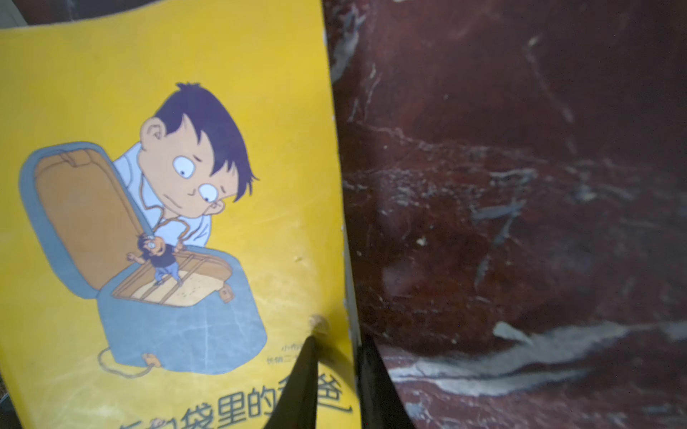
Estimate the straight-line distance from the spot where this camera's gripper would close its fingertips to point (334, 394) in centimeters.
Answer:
1.9

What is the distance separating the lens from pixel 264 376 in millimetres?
107

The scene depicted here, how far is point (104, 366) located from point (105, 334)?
0.017 m

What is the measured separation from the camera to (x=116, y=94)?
0.090m

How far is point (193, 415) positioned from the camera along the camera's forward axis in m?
0.117

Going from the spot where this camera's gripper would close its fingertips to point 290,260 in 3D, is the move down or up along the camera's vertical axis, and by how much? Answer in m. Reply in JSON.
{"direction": "up", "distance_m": 0.033}

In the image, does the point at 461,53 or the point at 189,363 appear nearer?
the point at 461,53

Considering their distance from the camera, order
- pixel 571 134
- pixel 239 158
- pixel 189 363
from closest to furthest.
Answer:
pixel 571 134 → pixel 239 158 → pixel 189 363

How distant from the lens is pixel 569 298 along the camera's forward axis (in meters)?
0.070

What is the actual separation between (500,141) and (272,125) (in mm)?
69

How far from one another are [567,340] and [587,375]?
12mm

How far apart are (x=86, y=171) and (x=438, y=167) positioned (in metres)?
0.138

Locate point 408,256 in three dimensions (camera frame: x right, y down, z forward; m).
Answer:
(0.025, 0.015, 0.086)

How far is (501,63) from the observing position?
0.061 metres

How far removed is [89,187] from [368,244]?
0.119 meters

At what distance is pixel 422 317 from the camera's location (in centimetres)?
9.0

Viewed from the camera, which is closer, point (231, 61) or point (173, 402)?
point (231, 61)

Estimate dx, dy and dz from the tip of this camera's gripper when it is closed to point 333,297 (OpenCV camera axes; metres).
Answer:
(-0.002, -0.020, -0.003)

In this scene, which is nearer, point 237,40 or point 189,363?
point 237,40

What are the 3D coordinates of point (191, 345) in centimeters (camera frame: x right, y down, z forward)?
(-6.7, 5.7, 11.0)

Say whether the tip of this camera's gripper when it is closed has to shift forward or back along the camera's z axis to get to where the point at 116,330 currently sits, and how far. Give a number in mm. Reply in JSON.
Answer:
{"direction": "forward", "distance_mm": 18}

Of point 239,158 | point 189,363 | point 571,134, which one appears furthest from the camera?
point 189,363

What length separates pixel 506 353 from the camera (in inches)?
3.22

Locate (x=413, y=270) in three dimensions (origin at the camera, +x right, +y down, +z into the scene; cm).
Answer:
(2.7, 2.0, 8.7)

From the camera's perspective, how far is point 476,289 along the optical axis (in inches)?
3.14

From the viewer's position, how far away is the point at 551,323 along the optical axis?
0.074m

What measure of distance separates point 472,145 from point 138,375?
0.557 ft
